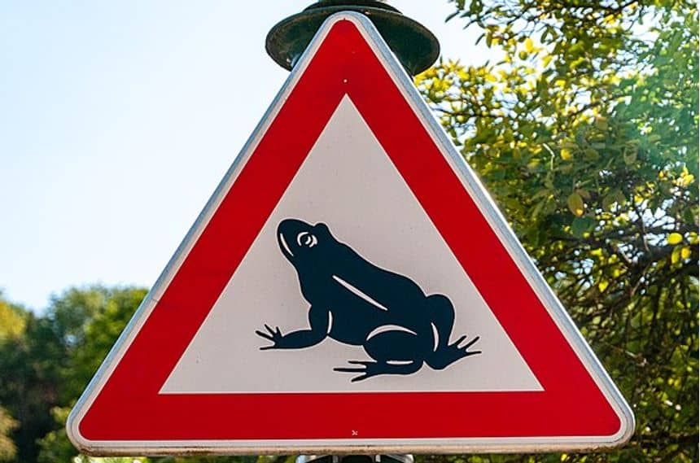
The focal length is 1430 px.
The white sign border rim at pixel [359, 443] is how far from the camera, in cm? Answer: 213.5 cm.
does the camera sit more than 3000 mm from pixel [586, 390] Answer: No.
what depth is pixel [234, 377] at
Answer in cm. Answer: 216.3 cm.
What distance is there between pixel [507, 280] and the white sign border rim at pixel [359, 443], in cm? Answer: 34.1 cm.
